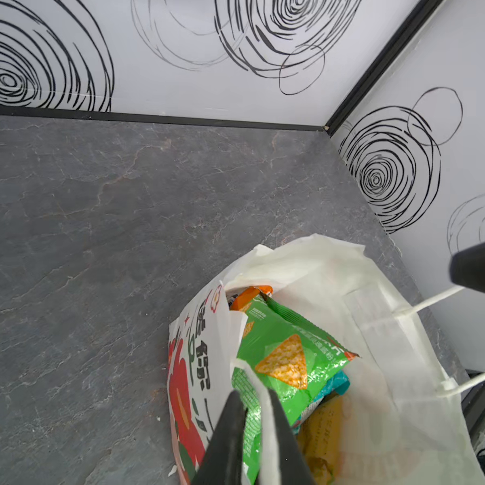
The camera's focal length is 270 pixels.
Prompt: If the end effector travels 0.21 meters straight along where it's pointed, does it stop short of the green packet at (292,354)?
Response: no

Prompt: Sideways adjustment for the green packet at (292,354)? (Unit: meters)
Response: Close to 0.031 meters right.

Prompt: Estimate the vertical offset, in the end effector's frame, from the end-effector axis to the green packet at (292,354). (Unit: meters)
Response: Go 0.083 meters down.

